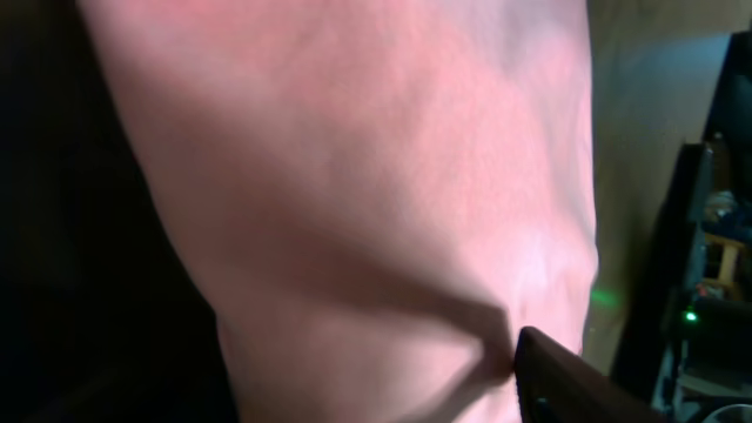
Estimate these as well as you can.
How far from the tips of my gripper is the T-shirt seen at (353, 176) in cm? Spell it out.
four centimetres
